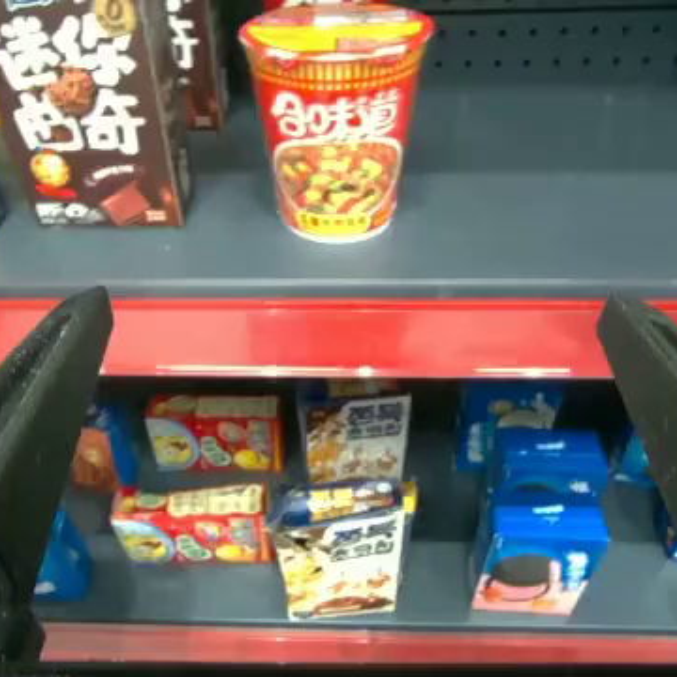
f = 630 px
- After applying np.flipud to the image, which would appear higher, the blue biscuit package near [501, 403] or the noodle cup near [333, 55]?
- the blue biscuit package
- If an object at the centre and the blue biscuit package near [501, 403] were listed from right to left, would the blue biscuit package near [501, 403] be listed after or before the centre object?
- before
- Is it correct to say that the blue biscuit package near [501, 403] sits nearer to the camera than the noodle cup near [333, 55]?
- no
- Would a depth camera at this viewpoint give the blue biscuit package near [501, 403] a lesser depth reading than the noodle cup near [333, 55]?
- no
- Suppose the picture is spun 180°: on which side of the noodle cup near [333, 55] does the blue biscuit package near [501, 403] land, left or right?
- left
